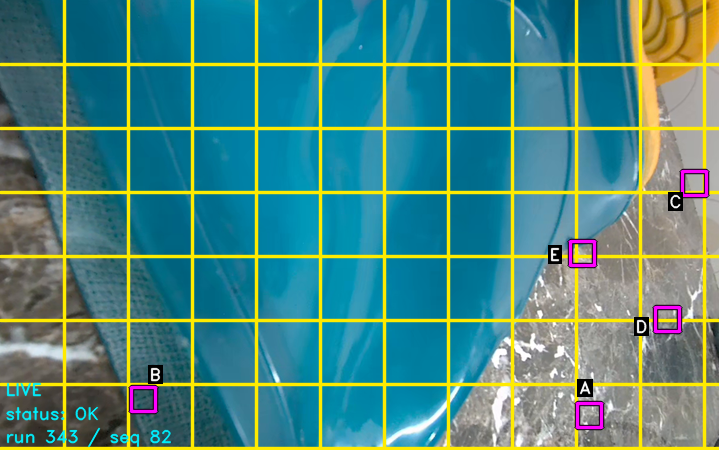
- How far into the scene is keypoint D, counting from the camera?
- 40.6 cm.
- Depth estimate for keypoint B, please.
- 8.6 cm.
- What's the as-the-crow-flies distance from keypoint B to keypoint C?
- 78.8 cm.
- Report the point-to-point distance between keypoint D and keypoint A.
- 20.9 cm.
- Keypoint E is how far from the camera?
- 30.4 cm.
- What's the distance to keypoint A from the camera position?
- 25.2 cm.
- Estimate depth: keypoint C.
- 67.1 cm.
